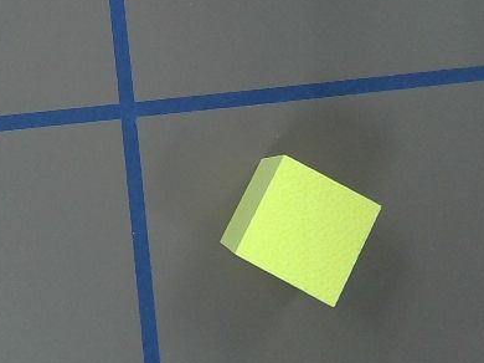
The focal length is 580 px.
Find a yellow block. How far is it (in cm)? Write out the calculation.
Pixel: (302, 229)
Endpoints: (242, 196), (357, 257)
Size in pixels = √((357 − 242)² + (257 − 196)²) = 130 px
Physical size ≈ 7.5 cm
Distance = focal length × physical size ÷ size in pixels = 580 × 7.5 ÷ 130 = 33.5 cm
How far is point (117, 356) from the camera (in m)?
0.36
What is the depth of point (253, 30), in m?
0.38
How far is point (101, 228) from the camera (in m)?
0.37
